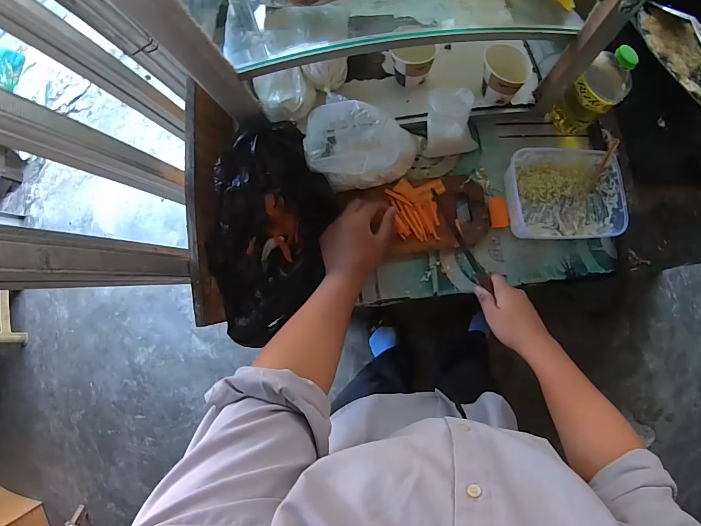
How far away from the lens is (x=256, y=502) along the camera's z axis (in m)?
0.220

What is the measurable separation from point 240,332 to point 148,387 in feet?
3.898

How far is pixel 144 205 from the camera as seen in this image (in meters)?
1.434

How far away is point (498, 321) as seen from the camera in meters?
0.485

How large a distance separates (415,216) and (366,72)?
25.6 cm

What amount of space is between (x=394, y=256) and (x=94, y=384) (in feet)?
5.117

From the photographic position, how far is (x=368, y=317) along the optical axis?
1.337 meters

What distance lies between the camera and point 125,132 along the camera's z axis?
1.562 m

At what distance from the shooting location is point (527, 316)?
0.473 metres

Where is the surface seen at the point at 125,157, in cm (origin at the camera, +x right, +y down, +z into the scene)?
(-25.9, -12.7, 39.7)

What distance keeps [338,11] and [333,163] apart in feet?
0.928

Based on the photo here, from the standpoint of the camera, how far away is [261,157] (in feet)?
1.577

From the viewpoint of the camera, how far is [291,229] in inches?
24.09

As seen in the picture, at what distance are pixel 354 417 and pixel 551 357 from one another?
9.97 inches

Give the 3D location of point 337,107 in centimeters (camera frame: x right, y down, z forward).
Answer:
(-1.5, -21.7, 52.2)

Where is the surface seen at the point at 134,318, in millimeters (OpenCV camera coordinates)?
(-884, 218, 1444)

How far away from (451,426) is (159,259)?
1.192 feet

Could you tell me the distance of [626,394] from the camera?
1261 mm
